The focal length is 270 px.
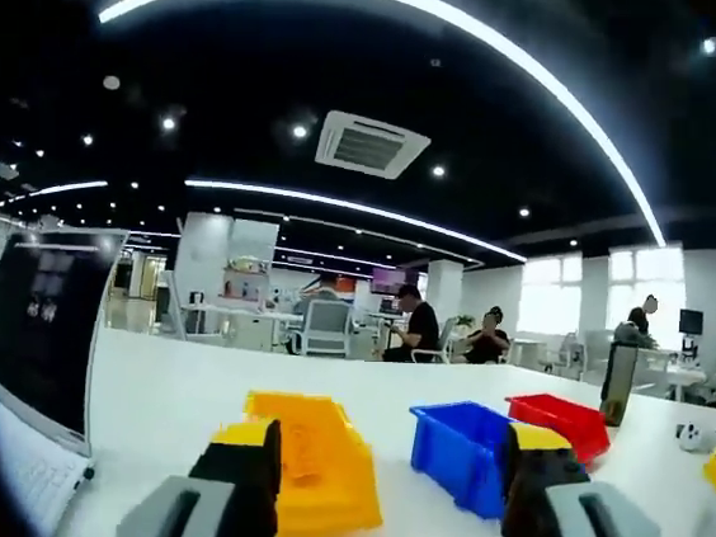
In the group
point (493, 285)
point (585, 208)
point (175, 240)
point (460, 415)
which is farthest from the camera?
point (493, 285)

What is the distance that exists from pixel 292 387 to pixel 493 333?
312.9 cm

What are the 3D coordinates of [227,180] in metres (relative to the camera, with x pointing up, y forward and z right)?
(1.365, 3.564, -1.965)

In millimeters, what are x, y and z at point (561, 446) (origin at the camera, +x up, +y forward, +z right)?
(-61, 58, 72)

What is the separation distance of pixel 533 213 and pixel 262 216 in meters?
4.810

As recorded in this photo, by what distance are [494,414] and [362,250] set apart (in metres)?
5.554

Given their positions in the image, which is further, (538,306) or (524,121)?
(538,306)

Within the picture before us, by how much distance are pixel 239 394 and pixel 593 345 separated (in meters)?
1.952

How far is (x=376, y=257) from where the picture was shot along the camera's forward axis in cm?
589.5

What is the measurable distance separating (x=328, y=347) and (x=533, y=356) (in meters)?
3.364

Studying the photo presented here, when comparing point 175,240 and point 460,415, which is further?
point 175,240

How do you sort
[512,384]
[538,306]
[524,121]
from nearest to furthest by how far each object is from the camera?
[512,384]
[524,121]
[538,306]

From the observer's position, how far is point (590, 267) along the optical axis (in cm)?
364.4

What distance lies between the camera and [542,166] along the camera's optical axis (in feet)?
7.911

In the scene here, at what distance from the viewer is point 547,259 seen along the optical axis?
15.299ft

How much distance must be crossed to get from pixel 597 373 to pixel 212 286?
4926mm

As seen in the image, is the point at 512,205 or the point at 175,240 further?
the point at 175,240

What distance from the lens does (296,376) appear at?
0.655 m

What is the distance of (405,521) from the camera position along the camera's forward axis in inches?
6.36

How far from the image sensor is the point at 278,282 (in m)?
5.388

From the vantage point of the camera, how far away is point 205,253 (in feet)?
13.412

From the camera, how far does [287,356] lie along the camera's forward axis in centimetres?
89.1

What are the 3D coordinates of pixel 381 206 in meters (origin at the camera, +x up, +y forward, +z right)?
(1.024, 4.309, 0.371)
